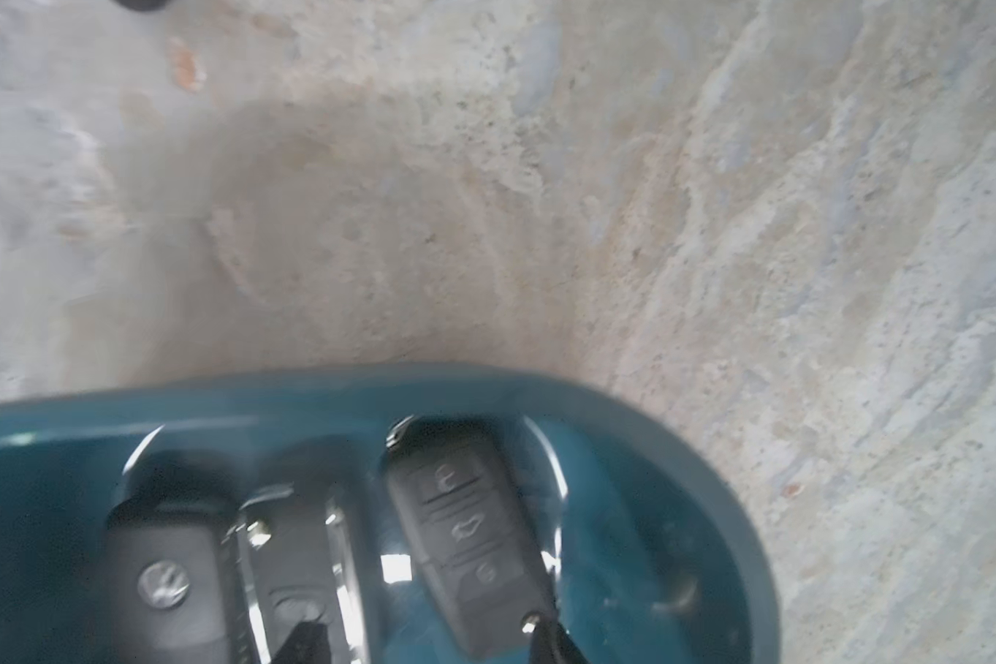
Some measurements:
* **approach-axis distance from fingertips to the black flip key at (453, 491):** 3.9 cm
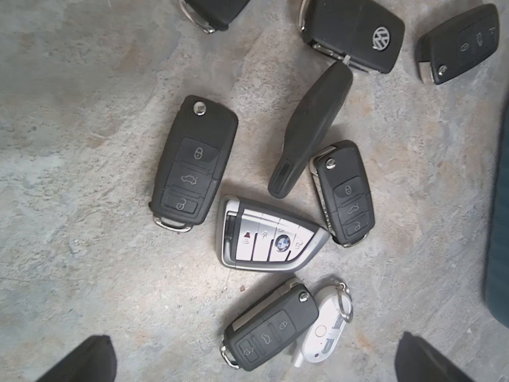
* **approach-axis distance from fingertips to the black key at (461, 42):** 14.9 cm
